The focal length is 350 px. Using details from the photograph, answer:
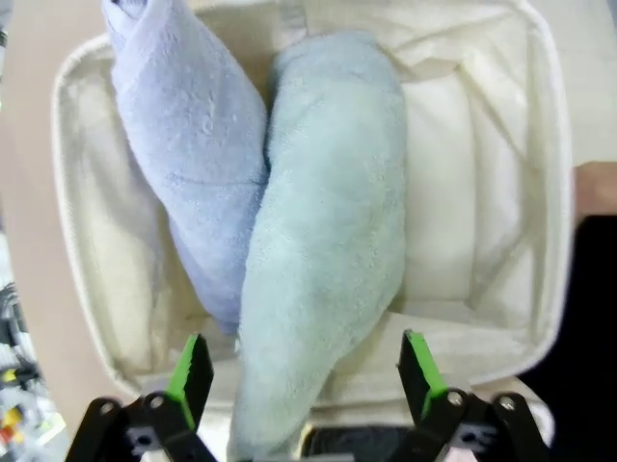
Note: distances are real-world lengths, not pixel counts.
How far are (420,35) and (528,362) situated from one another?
0.687 ft

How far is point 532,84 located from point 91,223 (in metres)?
0.274

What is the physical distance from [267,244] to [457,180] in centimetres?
18.4

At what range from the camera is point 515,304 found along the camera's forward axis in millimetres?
200

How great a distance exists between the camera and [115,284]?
196mm

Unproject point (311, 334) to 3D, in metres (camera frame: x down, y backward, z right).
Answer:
(0.037, -0.131, 0.001)

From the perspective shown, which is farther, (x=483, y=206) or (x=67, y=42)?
(x=67, y=42)

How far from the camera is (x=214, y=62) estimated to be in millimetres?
137

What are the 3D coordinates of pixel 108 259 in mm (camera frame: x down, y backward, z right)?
(12, -192, -124)

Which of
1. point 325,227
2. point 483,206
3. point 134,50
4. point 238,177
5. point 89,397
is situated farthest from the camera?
point 89,397

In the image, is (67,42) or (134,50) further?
(67,42)

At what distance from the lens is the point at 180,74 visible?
0.118 meters

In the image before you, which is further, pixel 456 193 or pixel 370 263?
pixel 456 193

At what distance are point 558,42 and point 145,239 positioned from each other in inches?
15.81

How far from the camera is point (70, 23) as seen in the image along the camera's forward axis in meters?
0.278

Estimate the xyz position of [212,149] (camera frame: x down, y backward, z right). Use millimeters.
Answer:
(-41, -152, -44)

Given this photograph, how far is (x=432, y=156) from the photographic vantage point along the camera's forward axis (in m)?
0.259

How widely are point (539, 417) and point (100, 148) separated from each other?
322 mm

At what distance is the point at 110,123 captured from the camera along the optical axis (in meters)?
0.190

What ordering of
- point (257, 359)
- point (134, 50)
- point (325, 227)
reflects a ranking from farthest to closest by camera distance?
point (325, 227)
point (257, 359)
point (134, 50)

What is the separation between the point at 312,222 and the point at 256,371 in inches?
2.59

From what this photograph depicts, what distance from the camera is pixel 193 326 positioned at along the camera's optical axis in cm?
29.3

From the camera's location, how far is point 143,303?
8.45 inches
